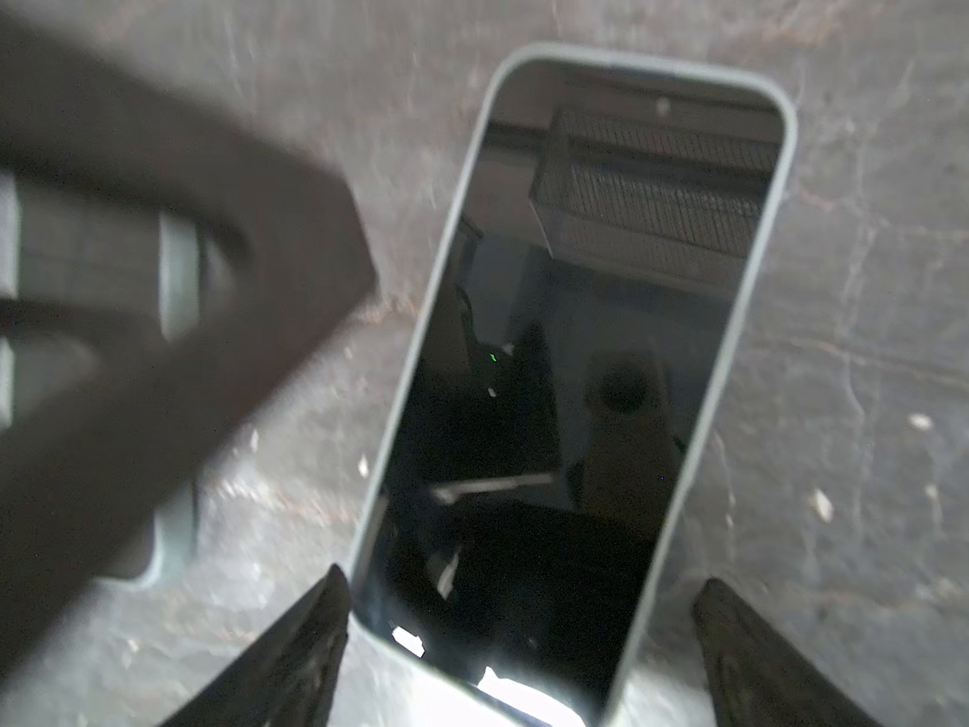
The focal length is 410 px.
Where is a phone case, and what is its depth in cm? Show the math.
Location: (633, 61)
Endpoints: (465, 695), (660, 58)
Apparent size = sqrt((660 - 465)^2 + (695 - 58)^2) = 666 px
Real size ≈ 16.7 cm
Depth = focal length * real size / apparent size = 410 * 16.7 / 666 = 10.3 cm
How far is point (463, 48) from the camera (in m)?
0.122
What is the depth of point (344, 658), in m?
0.117
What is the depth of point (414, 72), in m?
0.125
